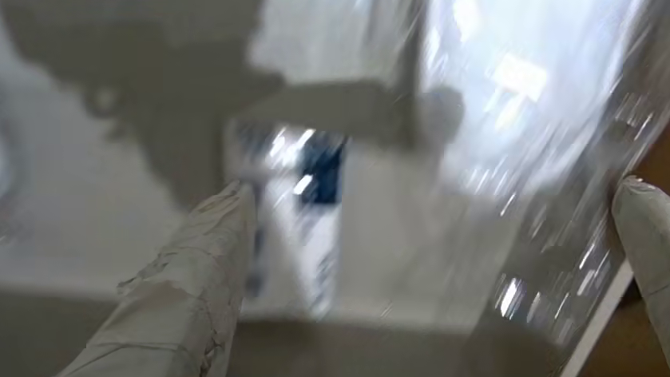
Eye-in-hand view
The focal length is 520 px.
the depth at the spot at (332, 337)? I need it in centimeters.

52.6 centimetres

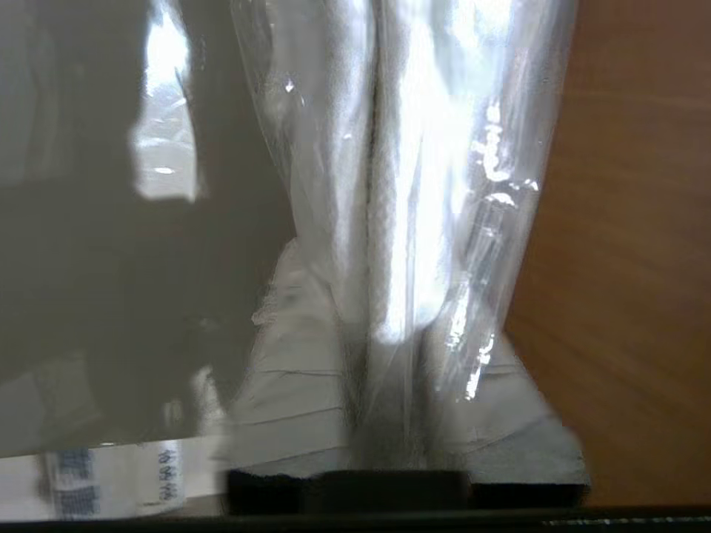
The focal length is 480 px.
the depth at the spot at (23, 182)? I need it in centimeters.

30.2 centimetres

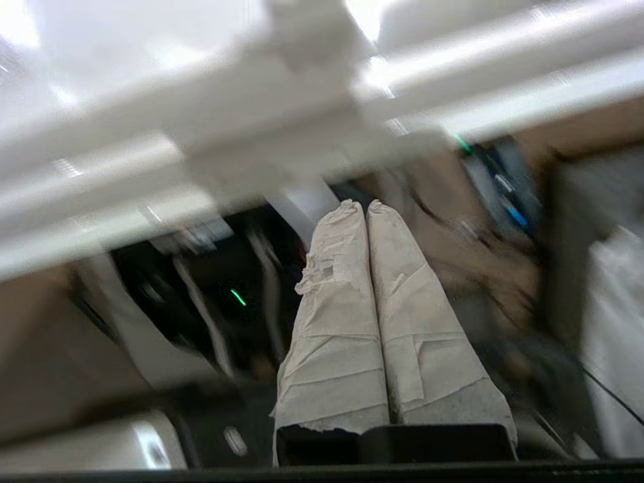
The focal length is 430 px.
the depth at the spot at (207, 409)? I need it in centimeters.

34.0 centimetres

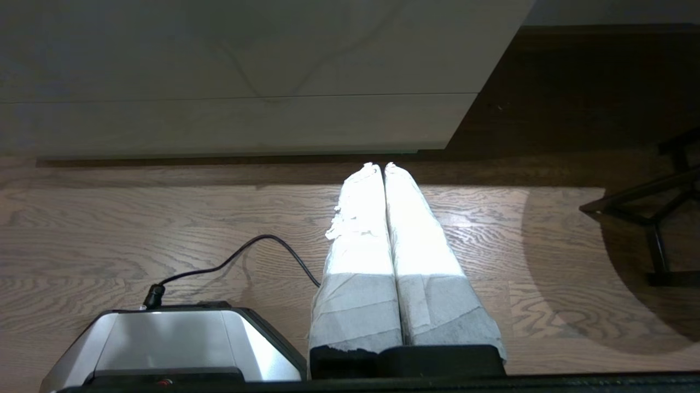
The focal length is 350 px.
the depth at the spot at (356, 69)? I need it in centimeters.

50.7 centimetres

